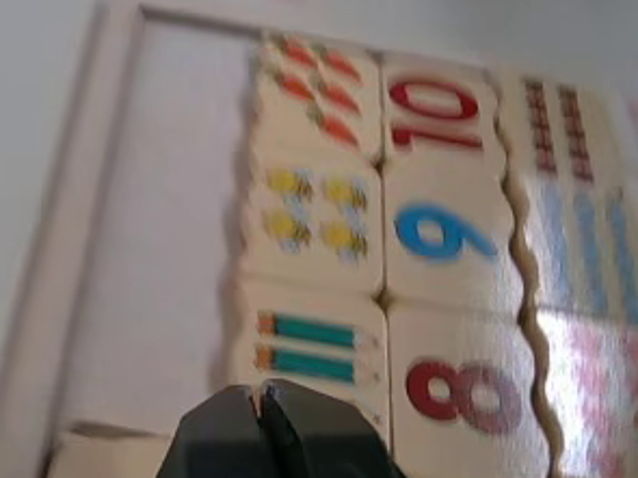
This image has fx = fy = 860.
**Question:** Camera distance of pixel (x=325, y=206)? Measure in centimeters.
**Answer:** 17 cm or so.

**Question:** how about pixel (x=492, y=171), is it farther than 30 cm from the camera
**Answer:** nope

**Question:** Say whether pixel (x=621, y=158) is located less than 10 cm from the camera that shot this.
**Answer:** nope

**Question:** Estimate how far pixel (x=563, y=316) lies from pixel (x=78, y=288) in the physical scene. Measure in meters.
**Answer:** About 0.09 m.

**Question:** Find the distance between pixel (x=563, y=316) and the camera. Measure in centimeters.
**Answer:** Somewhere near 17 cm.

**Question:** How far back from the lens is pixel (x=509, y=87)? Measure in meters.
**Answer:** It's about 0.22 m away.

